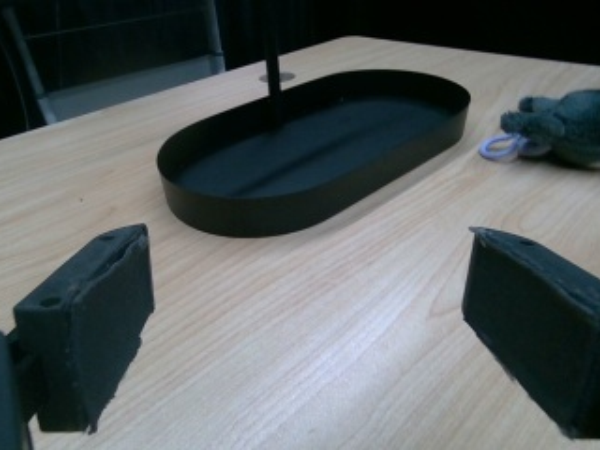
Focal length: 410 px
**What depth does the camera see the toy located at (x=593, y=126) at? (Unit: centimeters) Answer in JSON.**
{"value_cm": 30}

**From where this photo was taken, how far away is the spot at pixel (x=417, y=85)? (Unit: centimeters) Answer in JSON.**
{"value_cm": 43}

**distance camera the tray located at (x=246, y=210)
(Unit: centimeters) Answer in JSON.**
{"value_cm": 25}

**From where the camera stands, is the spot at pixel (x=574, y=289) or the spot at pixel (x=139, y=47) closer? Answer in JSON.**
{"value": "spot at pixel (x=574, y=289)"}

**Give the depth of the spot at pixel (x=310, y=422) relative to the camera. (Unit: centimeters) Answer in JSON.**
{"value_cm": 16}

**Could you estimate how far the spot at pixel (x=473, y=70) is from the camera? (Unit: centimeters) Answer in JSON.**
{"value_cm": 53}

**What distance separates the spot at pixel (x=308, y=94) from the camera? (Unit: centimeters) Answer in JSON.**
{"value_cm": 43}

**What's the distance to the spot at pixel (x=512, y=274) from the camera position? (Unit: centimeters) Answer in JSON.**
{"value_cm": 8}

